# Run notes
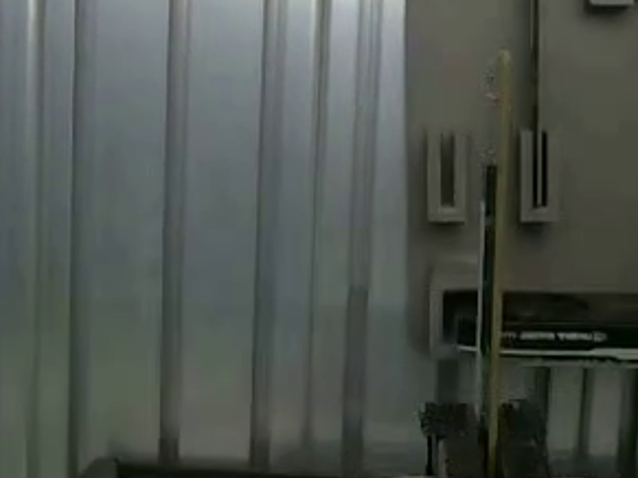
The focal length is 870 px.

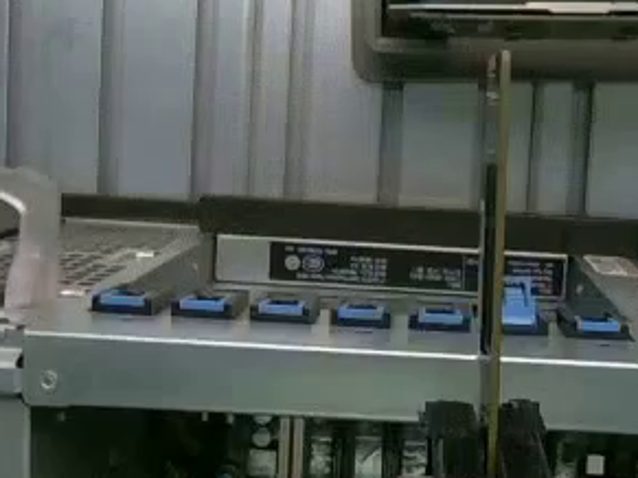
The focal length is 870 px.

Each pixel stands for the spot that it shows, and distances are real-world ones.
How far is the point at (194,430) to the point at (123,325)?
0.110 m.

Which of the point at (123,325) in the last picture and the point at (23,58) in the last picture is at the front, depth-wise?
The point at (123,325) in the last picture.

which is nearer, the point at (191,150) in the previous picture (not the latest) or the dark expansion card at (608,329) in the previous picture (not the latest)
The dark expansion card at (608,329) in the previous picture (not the latest).

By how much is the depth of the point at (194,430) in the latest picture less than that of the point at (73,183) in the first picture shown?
0.058 m.

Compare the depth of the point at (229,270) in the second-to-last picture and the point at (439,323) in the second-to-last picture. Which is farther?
The point at (229,270) in the second-to-last picture.

